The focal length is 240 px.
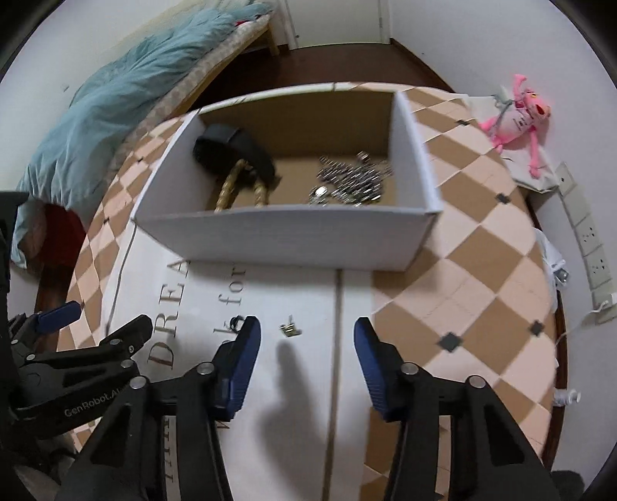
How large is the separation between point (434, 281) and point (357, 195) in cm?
8.7

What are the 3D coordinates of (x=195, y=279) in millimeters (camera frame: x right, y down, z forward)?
(-89, 14, 176)

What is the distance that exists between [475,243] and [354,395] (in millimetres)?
139

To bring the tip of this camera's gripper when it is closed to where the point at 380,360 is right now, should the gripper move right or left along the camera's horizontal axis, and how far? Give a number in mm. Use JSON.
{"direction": "right", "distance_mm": 27}

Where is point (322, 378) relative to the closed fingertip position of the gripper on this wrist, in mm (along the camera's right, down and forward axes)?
(9, 34, 4)

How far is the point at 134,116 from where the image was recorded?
0.349 meters

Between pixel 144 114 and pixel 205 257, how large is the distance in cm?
50.9

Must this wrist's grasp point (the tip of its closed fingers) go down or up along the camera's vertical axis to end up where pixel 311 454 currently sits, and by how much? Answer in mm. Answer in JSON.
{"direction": "down", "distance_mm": 84}

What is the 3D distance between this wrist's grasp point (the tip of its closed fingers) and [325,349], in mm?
23

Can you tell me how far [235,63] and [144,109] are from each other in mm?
1949

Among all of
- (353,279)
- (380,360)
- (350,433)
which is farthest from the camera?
(353,279)

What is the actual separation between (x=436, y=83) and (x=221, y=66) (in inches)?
46.54

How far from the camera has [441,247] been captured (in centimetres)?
15.3

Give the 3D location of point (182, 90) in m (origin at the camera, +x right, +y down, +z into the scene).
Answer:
(-0.355, -0.491, 0.478)

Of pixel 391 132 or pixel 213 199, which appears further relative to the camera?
pixel 213 199

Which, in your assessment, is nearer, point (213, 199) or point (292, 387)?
point (292, 387)

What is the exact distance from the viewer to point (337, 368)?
0.134 metres

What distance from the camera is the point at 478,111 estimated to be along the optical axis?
534mm

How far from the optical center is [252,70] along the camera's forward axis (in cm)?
138.9

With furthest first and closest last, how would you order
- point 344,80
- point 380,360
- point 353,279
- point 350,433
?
point 344,80
point 353,279
point 350,433
point 380,360

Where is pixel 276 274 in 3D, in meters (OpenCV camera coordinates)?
(-0.021, 0.009, 0.166)

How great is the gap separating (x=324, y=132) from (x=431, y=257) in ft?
0.436

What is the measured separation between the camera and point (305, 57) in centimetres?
136.1

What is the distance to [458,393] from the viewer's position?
0.063 metres

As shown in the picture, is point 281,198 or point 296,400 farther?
point 281,198

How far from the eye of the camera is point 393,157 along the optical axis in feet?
0.563

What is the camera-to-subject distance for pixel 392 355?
84mm
